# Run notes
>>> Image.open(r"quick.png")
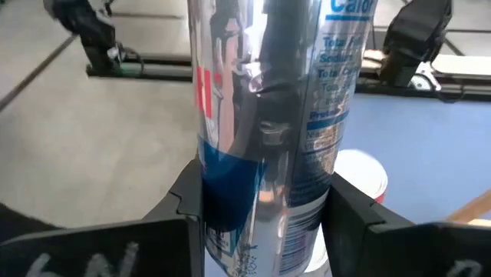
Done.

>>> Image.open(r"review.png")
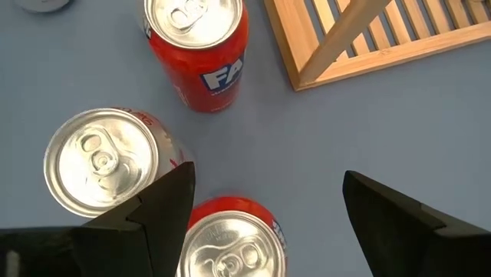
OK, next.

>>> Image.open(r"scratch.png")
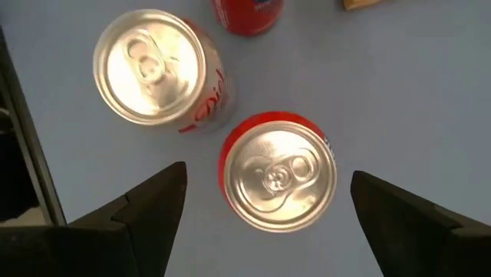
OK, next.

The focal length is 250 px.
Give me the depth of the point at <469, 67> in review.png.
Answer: 28.5 cm, roughly.
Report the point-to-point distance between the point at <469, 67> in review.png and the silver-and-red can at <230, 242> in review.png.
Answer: Approximately 33.6 cm.
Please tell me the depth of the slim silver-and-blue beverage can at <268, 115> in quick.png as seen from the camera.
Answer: I'd estimate 6.7 cm.
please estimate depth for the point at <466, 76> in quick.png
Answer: Depth: 51.9 cm.
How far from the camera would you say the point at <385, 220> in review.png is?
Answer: The point at <385, 220> in review.png sits about 7.9 cm away.
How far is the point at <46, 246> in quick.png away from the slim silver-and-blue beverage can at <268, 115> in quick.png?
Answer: Straight line: 5.1 cm.
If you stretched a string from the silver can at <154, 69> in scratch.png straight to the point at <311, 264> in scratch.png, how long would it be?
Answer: About 21.9 cm, straight-line.
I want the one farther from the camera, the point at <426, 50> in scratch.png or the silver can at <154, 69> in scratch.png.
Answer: The farther one is the point at <426, 50> in scratch.png.
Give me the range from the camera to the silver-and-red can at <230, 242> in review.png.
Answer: 12.5 cm or so.
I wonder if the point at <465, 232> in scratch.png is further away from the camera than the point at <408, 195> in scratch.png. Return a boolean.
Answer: False
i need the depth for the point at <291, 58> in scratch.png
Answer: Its depth is about 23.2 cm.
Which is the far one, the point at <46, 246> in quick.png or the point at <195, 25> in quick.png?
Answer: I think the point at <195, 25> in quick.png.
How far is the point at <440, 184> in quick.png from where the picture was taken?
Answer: Looks like 36.7 cm.
